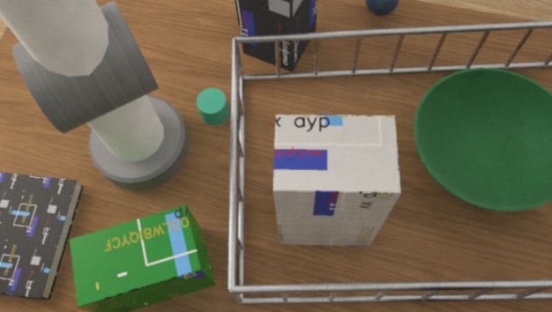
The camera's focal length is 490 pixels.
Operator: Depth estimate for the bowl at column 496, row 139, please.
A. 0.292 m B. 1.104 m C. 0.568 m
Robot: C. 0.568 m
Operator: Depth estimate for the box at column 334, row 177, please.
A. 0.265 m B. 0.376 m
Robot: B. 0.376 m
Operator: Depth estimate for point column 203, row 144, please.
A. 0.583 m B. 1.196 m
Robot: A. 0.583 m
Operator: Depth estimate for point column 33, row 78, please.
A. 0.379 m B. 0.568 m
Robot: A. 0.379 m
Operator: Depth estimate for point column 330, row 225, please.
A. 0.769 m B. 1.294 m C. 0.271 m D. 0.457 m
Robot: D. 0.457 m
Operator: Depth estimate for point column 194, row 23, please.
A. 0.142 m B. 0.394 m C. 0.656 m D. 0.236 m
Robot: C. 0.656 m
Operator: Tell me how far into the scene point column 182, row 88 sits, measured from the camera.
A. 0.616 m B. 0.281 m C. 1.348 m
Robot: A. 0.616 m
